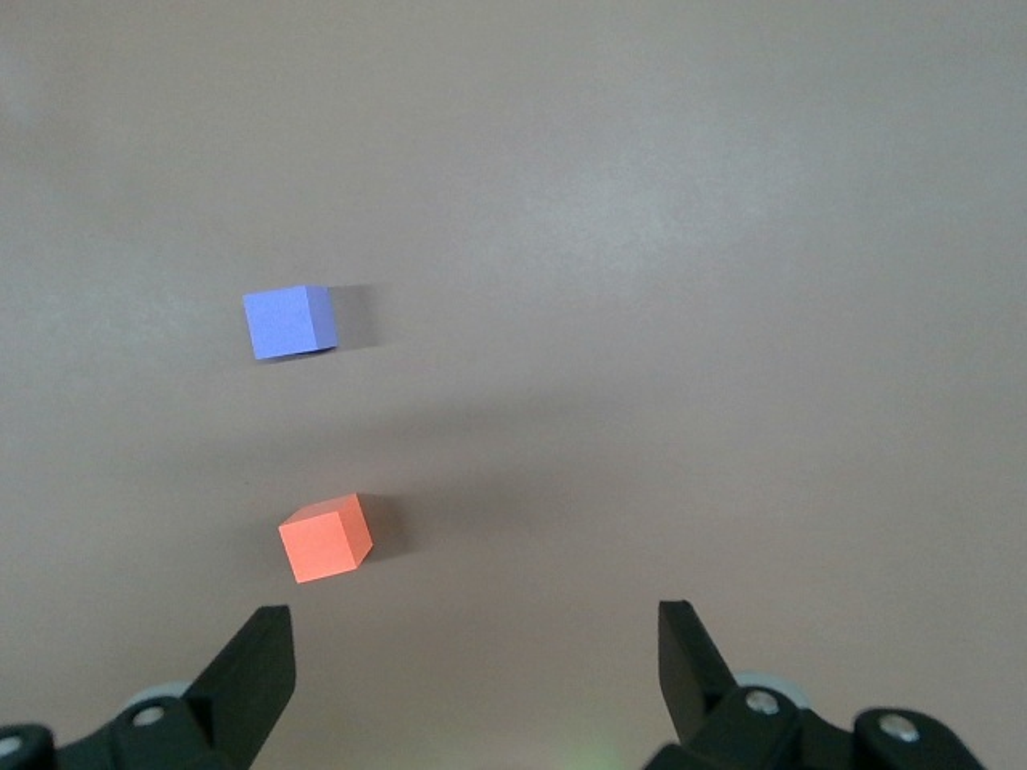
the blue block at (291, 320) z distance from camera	0.56 m
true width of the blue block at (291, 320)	0.08 m
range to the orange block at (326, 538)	0.59 m
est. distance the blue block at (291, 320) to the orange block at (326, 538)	0.21 m
